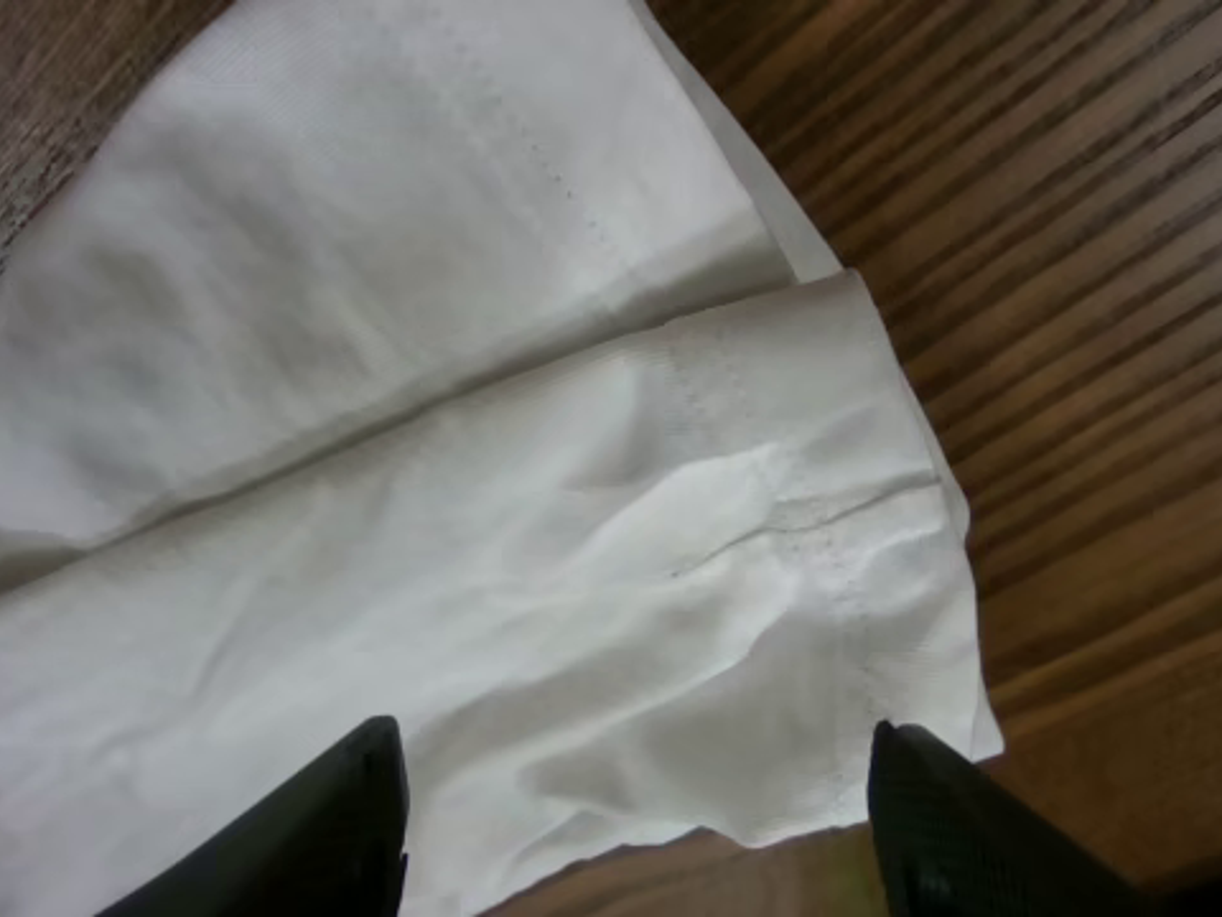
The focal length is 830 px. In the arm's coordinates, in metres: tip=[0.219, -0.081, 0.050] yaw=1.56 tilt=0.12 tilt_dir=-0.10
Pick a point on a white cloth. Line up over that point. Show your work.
White cloth: at (617, 569)
Going straight down, the gripper lands at: (662, 498)
Error right in the image ≈ -0.008 m
Error up in the image ≈ -0.017 m
Image right, in the arm's axes = (cos(yaw), sin(yaw)) = (cos(1.56), sin(1.56)) = (0.011, 1.000)
Image up, in the arm's axes = (-sin(yaw), cos(yaw)) = (-1.000, 0.011)
Move = error right × image right + error up × image up = -0.008 × (0.011, 1.000) + (-0.017) × (-1.000, 0.011) = (0.017, -0.008) m
New position = tip + move = (0.219, -0.081) + (0.017, -0.008) = (0.236, -0.089) m
Length of the move = √(0.017² + (-0.008)²) = 0.019 m
Already lined up (within 0.02 m)? 0.019 < 0.02, so yes
